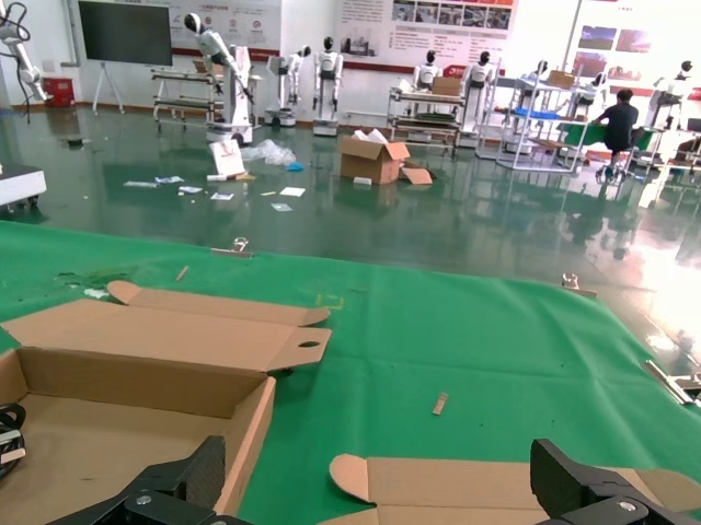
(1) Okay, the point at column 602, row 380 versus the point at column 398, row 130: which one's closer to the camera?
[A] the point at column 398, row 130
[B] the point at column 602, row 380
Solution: [B] the point at column 602, row 380
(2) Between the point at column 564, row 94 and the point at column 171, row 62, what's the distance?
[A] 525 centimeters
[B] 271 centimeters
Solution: [A] 525 centimeters
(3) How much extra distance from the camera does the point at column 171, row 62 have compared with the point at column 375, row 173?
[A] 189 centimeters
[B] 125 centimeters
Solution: [A] 189 centimeters
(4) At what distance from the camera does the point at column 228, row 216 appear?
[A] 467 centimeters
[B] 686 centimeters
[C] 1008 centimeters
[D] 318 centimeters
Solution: [D] 318 centimeters
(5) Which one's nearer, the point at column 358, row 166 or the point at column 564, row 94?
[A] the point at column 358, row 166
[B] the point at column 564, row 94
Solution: [A] the point at column 358, row 166
